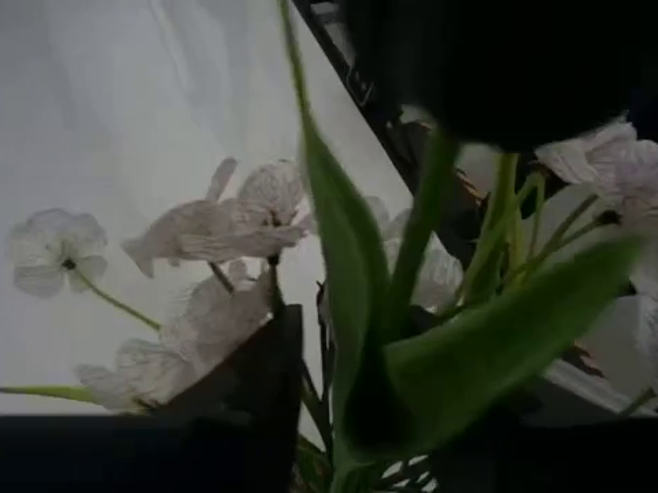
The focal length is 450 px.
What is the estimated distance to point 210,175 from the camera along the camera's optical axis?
0.44 metres

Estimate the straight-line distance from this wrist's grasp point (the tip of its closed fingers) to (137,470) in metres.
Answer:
0.08

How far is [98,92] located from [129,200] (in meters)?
0.14

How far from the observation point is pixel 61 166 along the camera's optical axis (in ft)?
1.38

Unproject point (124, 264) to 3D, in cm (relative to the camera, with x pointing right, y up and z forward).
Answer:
(-18.3, -1.7, 38.8)

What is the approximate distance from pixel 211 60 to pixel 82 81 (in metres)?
0.14

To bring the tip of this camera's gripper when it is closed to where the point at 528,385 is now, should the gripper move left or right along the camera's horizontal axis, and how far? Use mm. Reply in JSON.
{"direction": "right", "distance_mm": 24}

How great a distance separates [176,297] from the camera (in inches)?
15.10

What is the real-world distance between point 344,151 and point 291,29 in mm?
194

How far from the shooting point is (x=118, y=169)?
429 mm

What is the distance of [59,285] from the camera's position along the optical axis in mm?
370

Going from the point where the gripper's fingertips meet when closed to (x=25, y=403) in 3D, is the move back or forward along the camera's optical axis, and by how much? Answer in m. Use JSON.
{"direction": "forward", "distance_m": 0.217}

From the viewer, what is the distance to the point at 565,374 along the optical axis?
36.6cm

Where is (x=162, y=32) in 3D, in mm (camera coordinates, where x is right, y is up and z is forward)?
(-198, 255, 519)

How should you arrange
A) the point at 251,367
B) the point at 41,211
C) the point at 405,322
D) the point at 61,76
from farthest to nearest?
the point at 61,76 → the point at 41,211 → the point at 405,322 → the point at 251,367

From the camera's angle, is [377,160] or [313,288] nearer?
[313,288]

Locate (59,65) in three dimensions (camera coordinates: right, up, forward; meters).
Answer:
(-0.294, 0.198, 0.472)

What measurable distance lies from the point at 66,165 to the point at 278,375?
442mm

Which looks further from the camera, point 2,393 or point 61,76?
point 61,76

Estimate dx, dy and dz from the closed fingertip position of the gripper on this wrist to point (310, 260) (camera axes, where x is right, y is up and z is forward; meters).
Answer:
(-0.024, 0.006, 0.309)

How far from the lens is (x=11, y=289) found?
0.36m

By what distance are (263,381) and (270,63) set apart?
51.9 cm

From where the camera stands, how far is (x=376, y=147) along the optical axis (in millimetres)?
497

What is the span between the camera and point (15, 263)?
371 mm

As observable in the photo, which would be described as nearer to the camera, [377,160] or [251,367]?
[251,367]

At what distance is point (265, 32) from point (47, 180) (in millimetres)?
309

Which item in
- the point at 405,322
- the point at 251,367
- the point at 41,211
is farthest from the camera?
the point at 41,211
